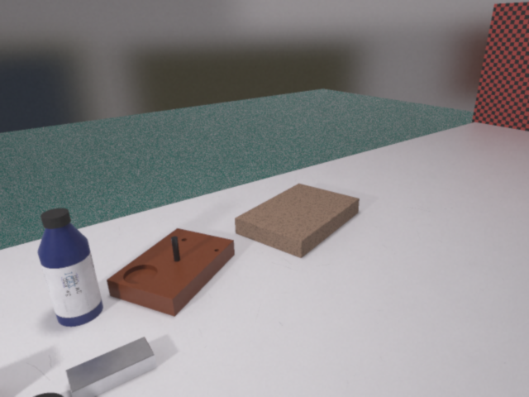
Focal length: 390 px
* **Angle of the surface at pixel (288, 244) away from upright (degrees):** 0
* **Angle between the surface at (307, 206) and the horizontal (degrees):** 0
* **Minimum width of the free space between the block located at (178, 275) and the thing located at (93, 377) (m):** 0.058
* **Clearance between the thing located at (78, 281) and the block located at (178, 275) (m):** 0.014
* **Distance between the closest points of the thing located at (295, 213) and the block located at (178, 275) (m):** 0.054
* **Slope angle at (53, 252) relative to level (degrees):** 62
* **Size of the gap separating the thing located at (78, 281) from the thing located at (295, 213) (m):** 0.254
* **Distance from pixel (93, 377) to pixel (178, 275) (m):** 0.173
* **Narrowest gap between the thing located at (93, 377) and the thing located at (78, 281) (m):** 0.087
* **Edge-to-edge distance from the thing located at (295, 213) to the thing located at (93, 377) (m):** 0.269
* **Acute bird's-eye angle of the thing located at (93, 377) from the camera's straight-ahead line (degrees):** 56
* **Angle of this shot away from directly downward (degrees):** 66
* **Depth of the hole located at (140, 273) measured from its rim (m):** 0.008
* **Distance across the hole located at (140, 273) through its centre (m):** 0.047
